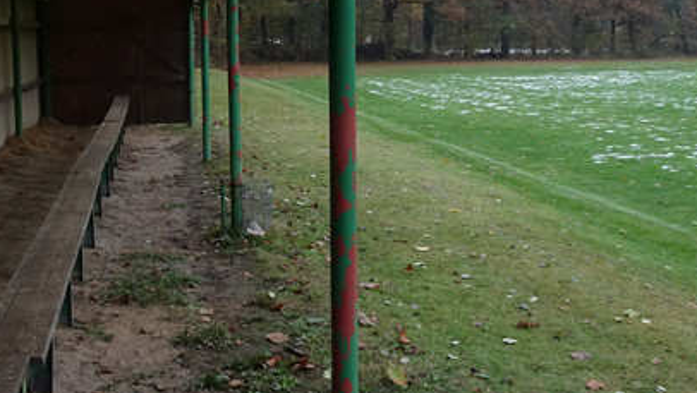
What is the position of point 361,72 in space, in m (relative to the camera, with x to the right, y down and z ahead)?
(0.55, -5.31, 39.65)

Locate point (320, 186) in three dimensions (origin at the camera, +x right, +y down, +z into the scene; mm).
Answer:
(-328, -129, 10837)

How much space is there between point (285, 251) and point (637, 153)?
8544 mm

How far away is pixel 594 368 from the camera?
208 inches

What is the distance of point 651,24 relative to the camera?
5406 centimetres

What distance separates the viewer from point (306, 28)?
46705 millimetres

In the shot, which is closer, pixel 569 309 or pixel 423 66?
pixel 569 309

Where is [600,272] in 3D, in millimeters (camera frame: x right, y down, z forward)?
(1987, 586, 7476)

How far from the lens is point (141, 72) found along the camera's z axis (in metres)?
17.3

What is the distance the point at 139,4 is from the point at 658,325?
1298 centimetres

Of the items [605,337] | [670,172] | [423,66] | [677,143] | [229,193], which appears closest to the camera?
[605,337]

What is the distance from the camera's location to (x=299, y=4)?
147 ft

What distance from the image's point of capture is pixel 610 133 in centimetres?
1718

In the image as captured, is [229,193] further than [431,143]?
No

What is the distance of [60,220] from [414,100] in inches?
775

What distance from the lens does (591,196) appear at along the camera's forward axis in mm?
11348

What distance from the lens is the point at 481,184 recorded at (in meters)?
11.8

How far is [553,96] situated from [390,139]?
1035 cm

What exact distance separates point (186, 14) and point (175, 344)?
12.3m

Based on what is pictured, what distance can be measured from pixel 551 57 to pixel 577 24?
3.03 meters

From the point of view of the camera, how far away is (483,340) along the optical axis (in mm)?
5665

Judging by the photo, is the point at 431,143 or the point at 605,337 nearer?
the point at 605,337

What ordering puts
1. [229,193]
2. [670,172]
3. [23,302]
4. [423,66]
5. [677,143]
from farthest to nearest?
1. [423,66]
2. [677,143]
3. [670,172]
4. [229,193]
5. [23,302]
